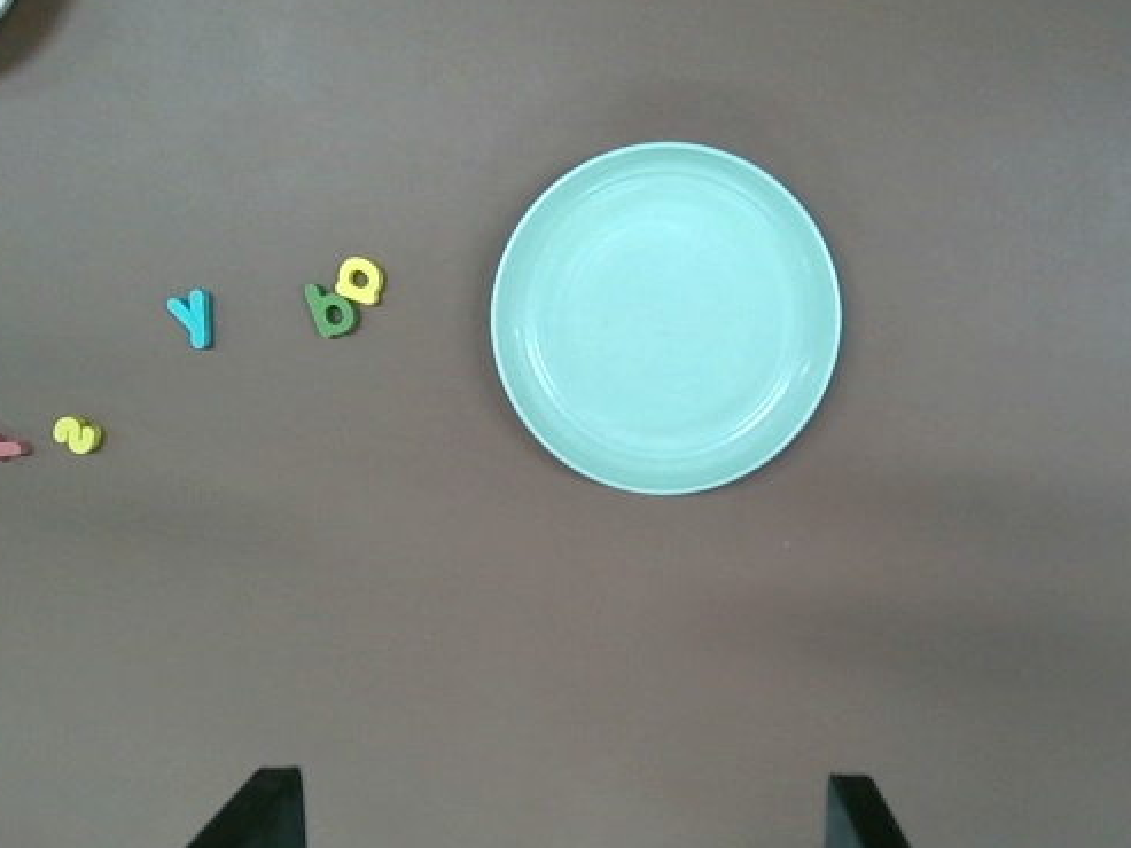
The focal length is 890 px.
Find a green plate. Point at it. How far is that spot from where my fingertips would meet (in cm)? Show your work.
Where the fingertips would meet: at (573, 794), depth ≈ 16.4 cm
Green plate: at (664, 285), depth ≈ 51.3 cm
Ahead = object depth − fingertip depth = 51.3 − 16.4 = 34.9 cm
Right of the fingertips ≈ 2.9 cm
Down from the fingertips ≈ -16.7 cm
Distance = √(ahead² + right² + down²) = √(34.9² + 2.9² + (-16.7)²) = 38.8 cm
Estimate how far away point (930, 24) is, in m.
0.485
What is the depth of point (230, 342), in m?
0.539
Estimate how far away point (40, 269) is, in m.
0.532
